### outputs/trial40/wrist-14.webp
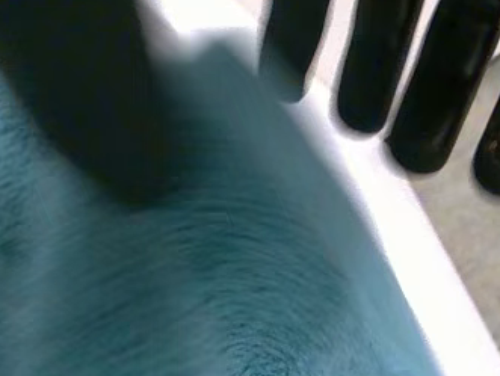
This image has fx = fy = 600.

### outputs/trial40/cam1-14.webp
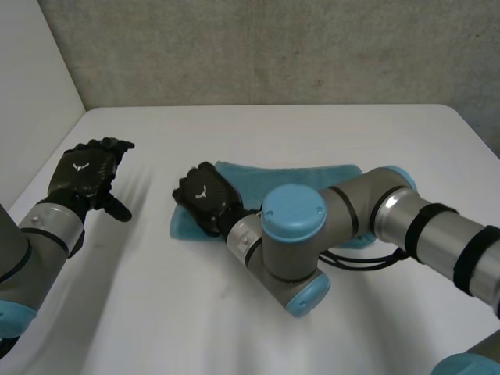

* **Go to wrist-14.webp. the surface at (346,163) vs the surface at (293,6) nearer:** the surface at (293,6)
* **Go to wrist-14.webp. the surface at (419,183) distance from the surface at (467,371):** 32 cm
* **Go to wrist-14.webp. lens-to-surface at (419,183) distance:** 77 cm
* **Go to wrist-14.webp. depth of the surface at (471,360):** 52 cm
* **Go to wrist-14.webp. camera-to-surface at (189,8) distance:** 49 cm
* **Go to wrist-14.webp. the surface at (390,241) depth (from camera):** 55 cm
